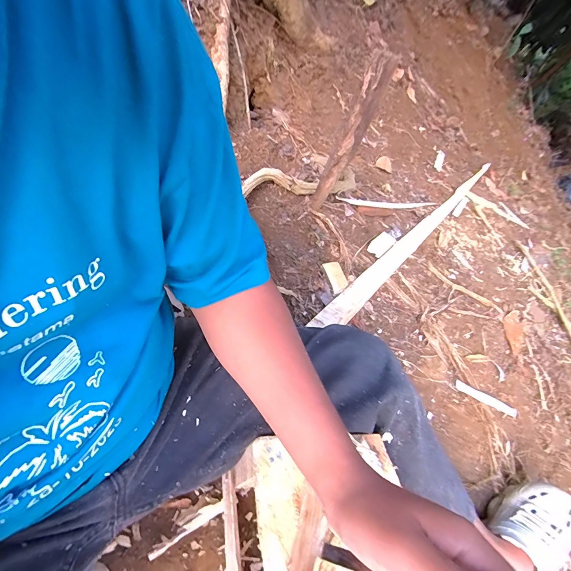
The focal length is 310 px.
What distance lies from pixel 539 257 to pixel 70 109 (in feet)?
5.20

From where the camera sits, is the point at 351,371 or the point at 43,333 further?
the point at 351,371

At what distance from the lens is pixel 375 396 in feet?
1.29

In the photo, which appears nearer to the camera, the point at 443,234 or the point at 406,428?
the point at 406,428

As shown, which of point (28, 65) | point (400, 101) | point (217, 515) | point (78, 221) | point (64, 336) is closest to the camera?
point (28, 65)

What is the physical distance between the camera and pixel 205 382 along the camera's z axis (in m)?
0.39

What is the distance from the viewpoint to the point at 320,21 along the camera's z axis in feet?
4.36

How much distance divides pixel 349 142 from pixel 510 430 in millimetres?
784

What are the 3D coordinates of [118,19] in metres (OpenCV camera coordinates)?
(-0.084, -0.134, 0.157)

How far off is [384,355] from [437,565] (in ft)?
0.92

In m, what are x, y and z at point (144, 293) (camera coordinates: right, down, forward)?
(-0.120, 0.007, 0.265)

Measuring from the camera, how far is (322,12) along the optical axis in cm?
136.7

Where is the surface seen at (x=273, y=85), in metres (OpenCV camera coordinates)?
(-0.043, -0.691, 1.075)

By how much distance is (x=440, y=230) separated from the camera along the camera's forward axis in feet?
3.71

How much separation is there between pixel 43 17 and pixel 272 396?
0.27m

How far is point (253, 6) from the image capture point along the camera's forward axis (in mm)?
1031

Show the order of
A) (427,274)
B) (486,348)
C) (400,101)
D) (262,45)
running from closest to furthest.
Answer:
(486,348) < (427,274) < (262,45) < (400,101)

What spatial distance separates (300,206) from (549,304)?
41.03 inches

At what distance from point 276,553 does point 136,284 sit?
0.937 ft

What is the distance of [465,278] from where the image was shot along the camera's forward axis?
3.196 ft

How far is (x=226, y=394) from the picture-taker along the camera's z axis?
1.258 feet

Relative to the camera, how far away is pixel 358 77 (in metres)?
1.48

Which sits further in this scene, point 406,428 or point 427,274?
point 427,274
